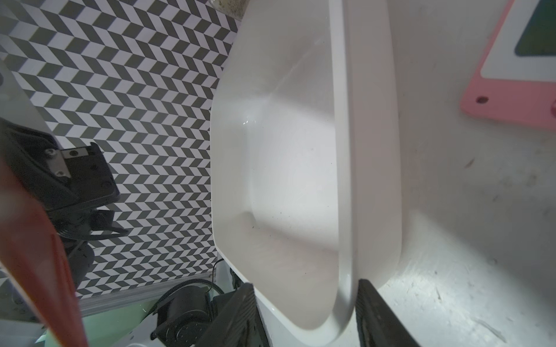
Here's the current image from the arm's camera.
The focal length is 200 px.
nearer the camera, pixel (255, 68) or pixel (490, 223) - Pixel (490, 223)
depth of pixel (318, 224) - 20cm
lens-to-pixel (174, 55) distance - 46cm
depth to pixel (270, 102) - 28cm
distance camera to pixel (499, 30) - 9cm
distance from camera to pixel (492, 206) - 9cm
